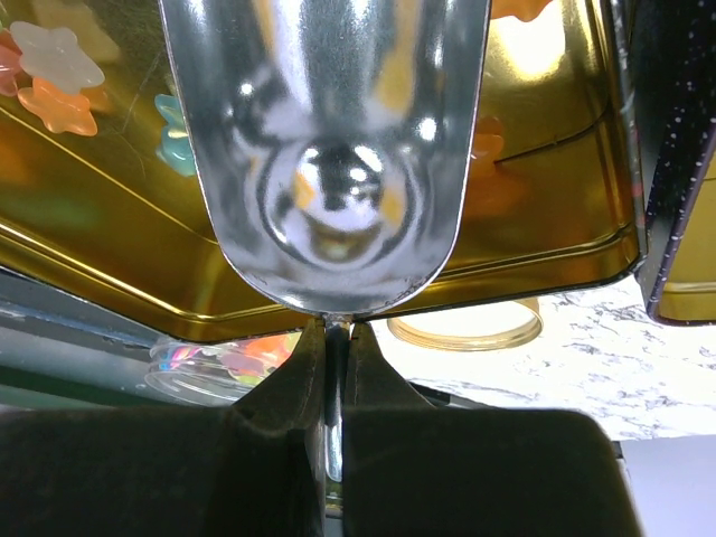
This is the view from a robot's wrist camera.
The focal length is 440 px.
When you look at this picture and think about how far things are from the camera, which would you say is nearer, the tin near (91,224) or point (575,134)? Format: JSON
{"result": "point (575,134)"}
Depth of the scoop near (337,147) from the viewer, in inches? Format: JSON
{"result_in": 3.8}
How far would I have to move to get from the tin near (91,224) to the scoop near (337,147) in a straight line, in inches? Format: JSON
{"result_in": 4.4}
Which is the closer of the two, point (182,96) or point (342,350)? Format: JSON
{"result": "point (182,96)"}
